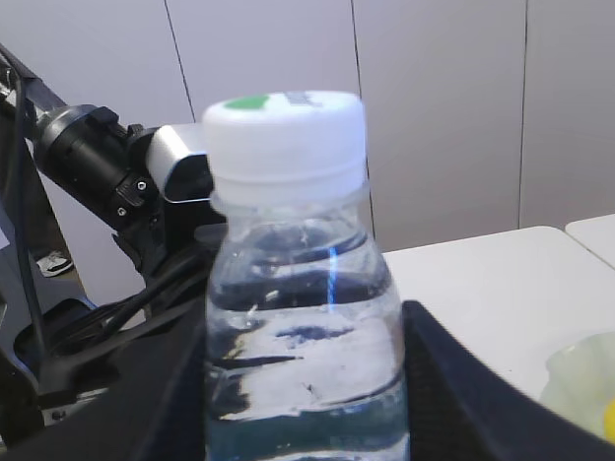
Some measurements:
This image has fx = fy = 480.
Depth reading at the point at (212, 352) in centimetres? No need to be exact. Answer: 10 cm.
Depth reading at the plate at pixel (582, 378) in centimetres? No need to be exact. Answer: 51 cm.
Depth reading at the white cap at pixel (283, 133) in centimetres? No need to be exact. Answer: 10 cm.
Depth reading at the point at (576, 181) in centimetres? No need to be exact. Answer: 141 cm.
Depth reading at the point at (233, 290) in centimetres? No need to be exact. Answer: 11 cm.
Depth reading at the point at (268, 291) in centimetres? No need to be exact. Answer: 11 cm.
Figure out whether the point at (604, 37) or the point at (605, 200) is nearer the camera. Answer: The point at (604, 37).
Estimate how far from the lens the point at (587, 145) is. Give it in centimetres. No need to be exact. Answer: 136 cm.
